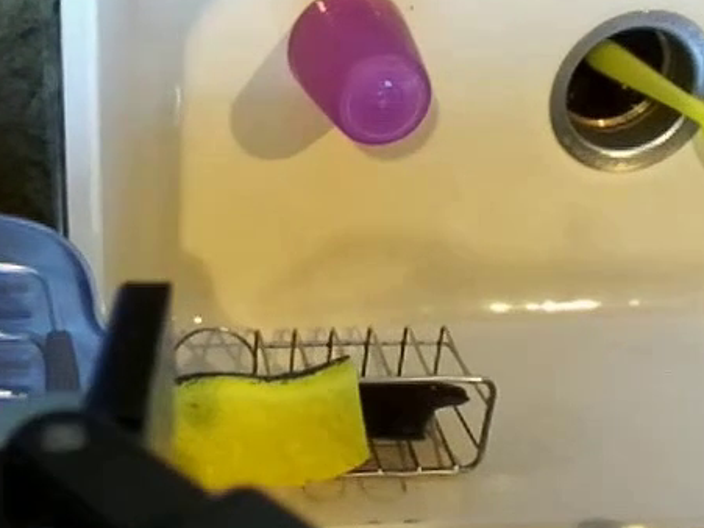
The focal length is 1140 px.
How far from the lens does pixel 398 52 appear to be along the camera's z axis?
0.628 meters

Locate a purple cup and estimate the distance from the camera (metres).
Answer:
(355, 64), 0.621 metres

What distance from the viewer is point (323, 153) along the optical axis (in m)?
0.736

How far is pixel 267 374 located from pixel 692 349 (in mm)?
347

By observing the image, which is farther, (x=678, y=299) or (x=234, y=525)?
(x=678, y=299)

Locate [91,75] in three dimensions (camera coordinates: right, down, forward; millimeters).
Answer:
(-109, -78, 466)

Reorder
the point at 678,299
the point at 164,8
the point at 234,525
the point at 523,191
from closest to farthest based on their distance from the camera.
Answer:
the point at 234,525 → the point at 164,8 → the point at 523,191 → the point at 678,299

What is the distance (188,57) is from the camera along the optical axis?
680 millimetres

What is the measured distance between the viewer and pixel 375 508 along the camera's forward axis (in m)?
0.678

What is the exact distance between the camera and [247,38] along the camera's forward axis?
684 mm

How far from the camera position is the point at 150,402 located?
0.416 ft

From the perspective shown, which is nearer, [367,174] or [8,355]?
[8,355]

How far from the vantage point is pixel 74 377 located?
44.0cm

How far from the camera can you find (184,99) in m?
0.694

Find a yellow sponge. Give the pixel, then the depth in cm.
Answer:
(269, 425), 63.0 cm

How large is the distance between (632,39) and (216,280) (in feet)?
1.033

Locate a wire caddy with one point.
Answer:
(448, 420)

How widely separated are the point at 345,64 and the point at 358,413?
193 mm

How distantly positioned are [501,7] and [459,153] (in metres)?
0.101

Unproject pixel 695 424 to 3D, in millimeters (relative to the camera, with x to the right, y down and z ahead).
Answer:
(221, 103, 770)
